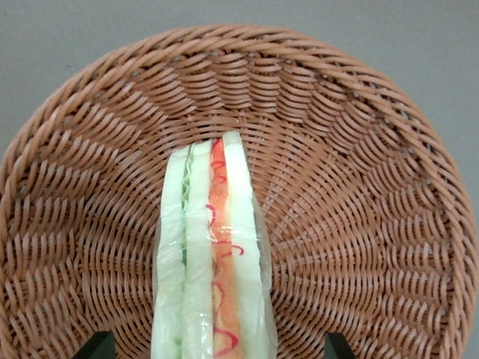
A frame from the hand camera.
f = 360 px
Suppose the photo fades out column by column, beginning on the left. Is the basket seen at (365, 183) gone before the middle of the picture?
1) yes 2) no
2

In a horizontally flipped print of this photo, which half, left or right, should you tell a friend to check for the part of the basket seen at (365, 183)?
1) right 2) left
2

